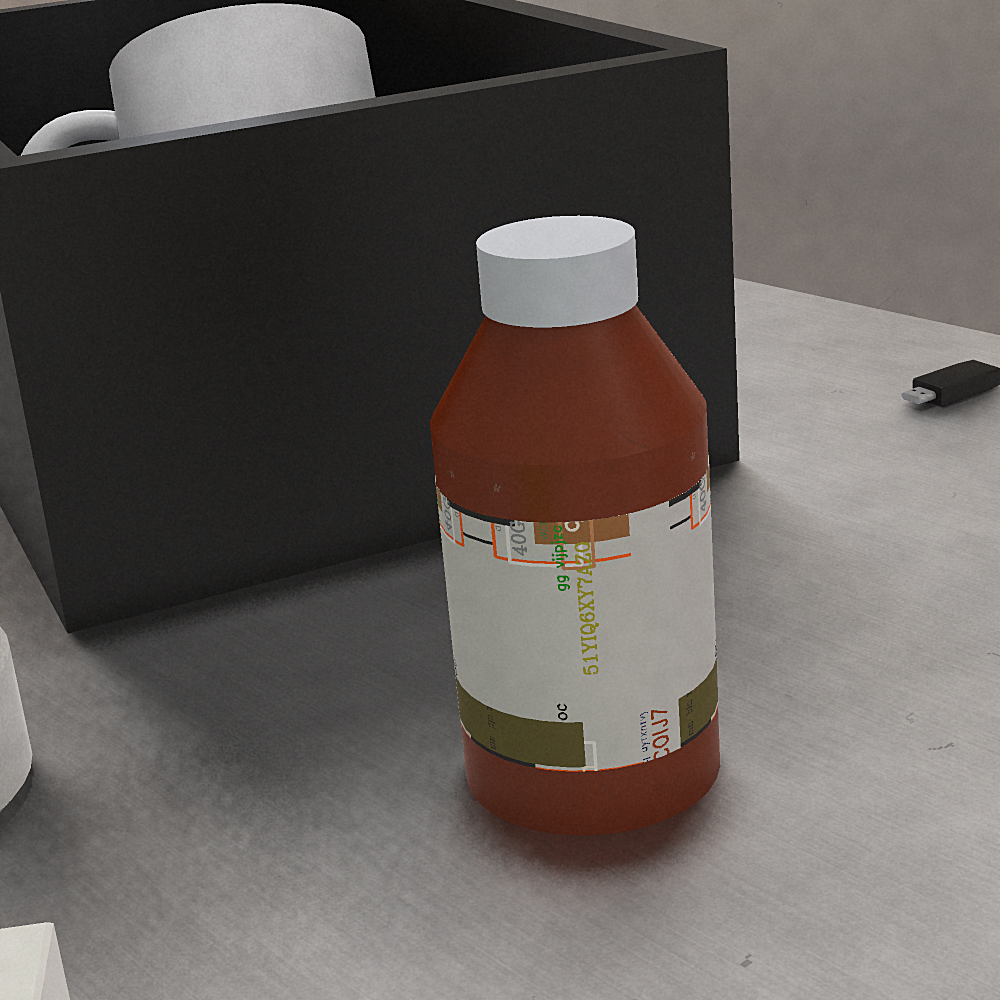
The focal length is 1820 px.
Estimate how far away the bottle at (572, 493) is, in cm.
35.9
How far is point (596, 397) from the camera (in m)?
0.334
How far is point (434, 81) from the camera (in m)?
0.657
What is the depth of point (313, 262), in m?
0.460
